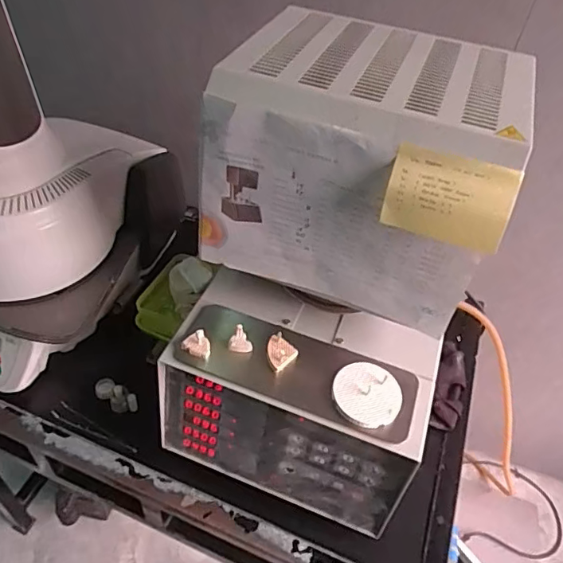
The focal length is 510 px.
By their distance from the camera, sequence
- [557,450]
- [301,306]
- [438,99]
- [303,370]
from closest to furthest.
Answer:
[438,99]
[303,370]
[301,306]
[557,450]

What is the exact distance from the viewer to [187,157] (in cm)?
114.4

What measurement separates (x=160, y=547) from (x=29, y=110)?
44.08 inches

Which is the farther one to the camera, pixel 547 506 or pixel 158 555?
pixel 547 506

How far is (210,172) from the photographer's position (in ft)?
1.699

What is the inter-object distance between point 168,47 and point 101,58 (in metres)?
0.159

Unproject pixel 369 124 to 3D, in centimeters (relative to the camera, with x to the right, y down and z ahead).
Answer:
(7.6, -13.6, 43.4)

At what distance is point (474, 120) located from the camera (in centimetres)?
43.6

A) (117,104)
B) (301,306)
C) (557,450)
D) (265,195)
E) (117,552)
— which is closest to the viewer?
(265,195)

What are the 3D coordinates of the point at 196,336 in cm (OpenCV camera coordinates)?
(-10.3, 6.6, 61.2)

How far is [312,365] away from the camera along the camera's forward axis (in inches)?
24.40

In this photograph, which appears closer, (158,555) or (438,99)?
(438,99)

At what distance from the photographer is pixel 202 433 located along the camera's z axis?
0.696 m

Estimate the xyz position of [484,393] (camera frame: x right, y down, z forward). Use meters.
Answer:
(0.566, 0.312, 1.439)

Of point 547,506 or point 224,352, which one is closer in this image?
point 224,352

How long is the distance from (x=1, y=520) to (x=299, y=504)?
993 mm

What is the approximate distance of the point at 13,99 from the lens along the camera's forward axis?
2.046ft

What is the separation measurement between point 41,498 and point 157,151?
984 mm

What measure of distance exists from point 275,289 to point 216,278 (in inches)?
3.50

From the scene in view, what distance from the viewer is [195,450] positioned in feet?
2.368

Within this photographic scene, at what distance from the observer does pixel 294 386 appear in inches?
23.72

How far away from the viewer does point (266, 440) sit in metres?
0.649

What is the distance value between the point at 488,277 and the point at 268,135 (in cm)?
77.7
